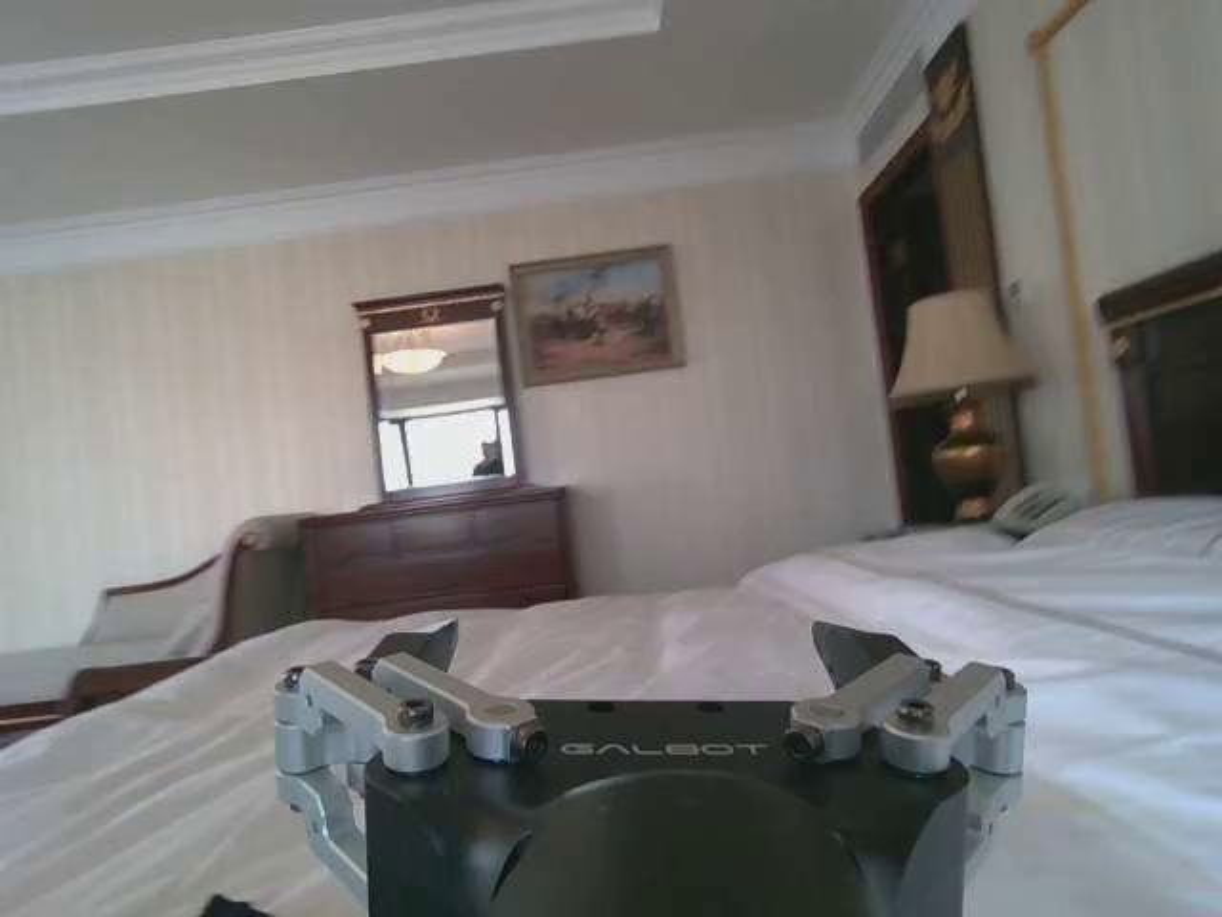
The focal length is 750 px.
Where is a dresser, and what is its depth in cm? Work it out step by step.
Pixel: (485, 549)
Endpoints: (305, 572), (567, 541)
Size in pixels = √((567 - 305)² + (572 - 541)²) = 264 px
True size ≈ 111.3 cm
Depth = focal length · true size / size in pixels = 750 · 111.3 / 264 = 316.2 cm
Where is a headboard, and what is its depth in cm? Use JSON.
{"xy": [1165, 319], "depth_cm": 169.6}
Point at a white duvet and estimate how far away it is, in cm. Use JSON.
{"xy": [138, 807], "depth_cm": 70.1}
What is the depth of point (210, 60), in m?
2.65
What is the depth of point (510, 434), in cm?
356.4
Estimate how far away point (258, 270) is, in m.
3.63
